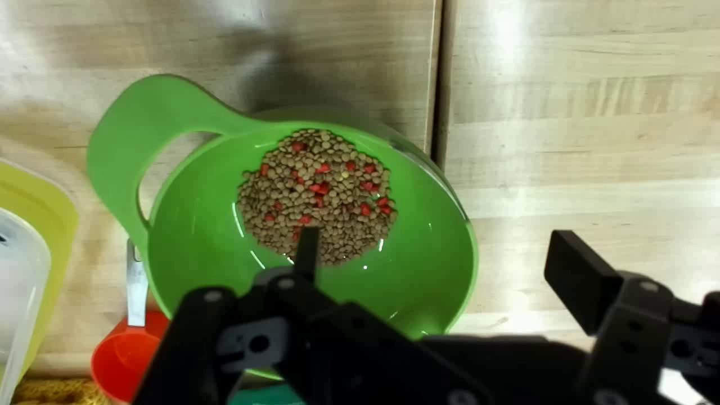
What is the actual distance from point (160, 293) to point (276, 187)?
0.098m

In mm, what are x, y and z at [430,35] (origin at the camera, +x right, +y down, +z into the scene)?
(42, -102, 251)

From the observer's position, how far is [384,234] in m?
0.310

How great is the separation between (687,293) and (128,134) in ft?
1.481

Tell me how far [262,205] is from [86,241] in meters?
0.153

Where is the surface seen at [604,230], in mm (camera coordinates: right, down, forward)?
(194, 22, 329)

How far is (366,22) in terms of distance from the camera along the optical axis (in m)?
0.246

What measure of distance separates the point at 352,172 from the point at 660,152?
8.64 inches

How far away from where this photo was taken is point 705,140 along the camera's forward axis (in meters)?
0.290

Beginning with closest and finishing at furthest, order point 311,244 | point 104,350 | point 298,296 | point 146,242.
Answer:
point 298,296 → point 311,244 → point 146,242 → point 104,350

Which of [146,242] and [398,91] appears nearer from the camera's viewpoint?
[146,242]

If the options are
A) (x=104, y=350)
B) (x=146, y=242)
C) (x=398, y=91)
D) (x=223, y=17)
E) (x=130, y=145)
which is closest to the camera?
(x=130, y=145)

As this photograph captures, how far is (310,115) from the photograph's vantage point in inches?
7.60

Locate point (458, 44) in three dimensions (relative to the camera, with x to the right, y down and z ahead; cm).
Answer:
(6.0, -9.8, 25.5)

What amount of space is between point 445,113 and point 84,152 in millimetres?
248

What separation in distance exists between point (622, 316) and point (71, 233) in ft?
1.099

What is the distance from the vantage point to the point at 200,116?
0.185 metres

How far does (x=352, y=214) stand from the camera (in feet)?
0.993

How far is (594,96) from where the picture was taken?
0.893 feet

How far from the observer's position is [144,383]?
8.1cm

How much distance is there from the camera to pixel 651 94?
272mm

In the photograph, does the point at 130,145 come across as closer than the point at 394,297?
Yes

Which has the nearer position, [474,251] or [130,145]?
[130,145]
